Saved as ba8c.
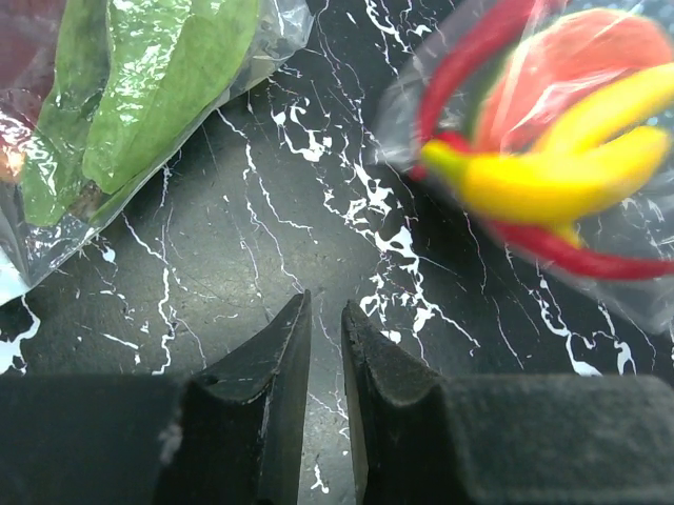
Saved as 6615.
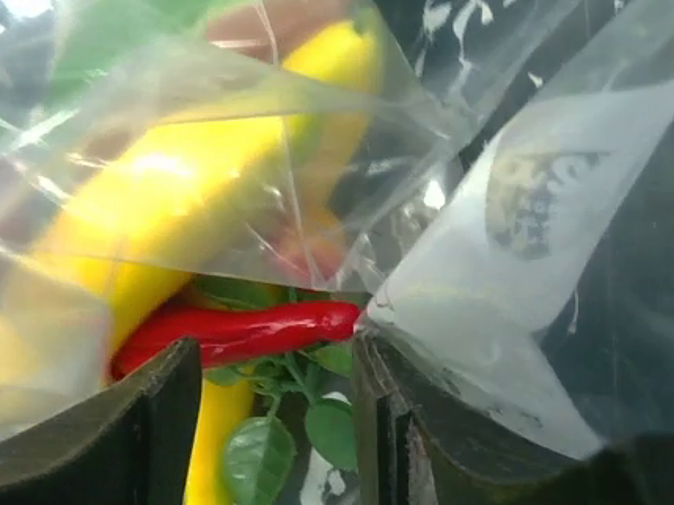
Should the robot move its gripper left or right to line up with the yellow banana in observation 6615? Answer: Left.
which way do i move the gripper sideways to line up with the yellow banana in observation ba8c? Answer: Right.
